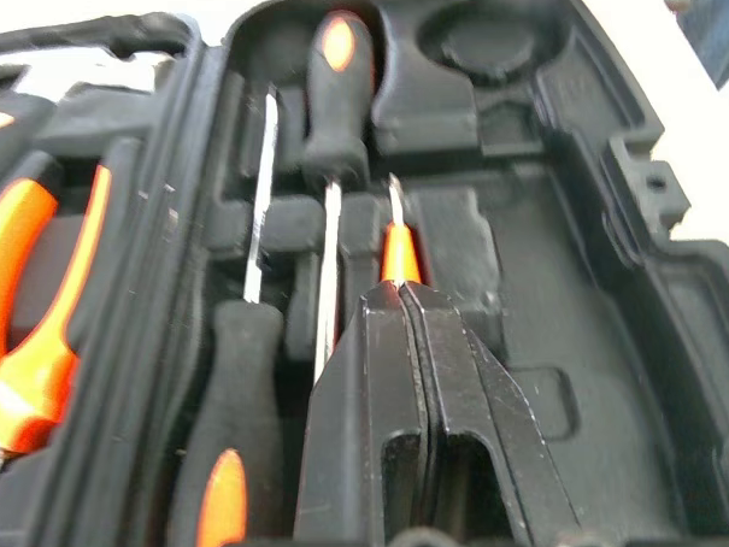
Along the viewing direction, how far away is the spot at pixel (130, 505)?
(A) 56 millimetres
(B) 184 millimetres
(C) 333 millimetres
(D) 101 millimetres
D
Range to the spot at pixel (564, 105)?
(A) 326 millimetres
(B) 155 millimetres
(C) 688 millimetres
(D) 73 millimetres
B
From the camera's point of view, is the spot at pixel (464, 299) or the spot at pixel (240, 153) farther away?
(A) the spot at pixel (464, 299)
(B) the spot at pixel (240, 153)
B
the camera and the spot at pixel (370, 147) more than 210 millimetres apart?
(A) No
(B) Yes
A
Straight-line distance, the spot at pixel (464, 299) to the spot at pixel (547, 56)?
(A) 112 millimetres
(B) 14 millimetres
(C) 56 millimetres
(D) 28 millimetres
A
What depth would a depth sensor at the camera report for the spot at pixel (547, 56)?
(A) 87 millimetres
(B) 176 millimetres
B
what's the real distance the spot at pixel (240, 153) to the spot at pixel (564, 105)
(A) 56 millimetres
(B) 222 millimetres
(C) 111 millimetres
C
